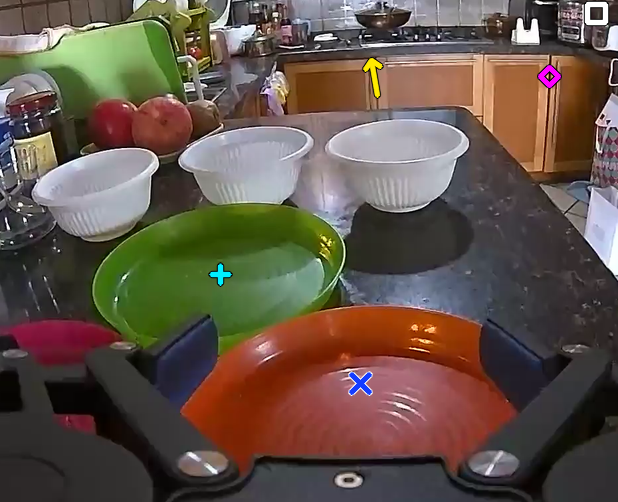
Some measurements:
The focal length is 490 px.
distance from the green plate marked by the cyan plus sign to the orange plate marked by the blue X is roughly 15.5 cm
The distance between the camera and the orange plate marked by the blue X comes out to 25.2 cm.
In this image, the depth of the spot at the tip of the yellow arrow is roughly 244.7 cm.
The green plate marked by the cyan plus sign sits 36.6 cm from the camera.
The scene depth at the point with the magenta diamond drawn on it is 238.8 cm.
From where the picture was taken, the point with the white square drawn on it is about 208.8 cm away.
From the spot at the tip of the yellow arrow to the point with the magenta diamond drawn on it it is 100.8 cm.
